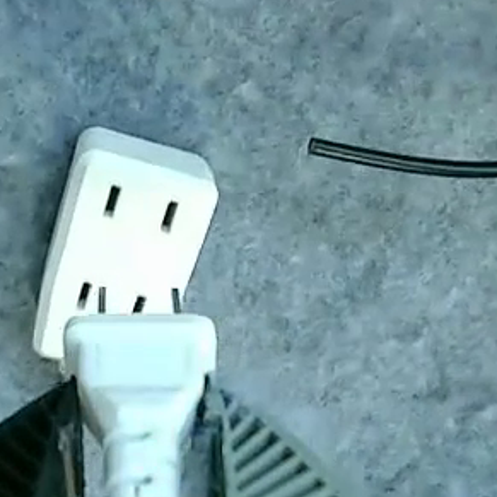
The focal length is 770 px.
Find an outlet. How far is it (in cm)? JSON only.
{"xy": [134, 209], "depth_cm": 16.2}
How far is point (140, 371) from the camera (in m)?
0.126
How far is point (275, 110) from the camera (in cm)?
17.2
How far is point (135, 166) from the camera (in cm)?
15.9
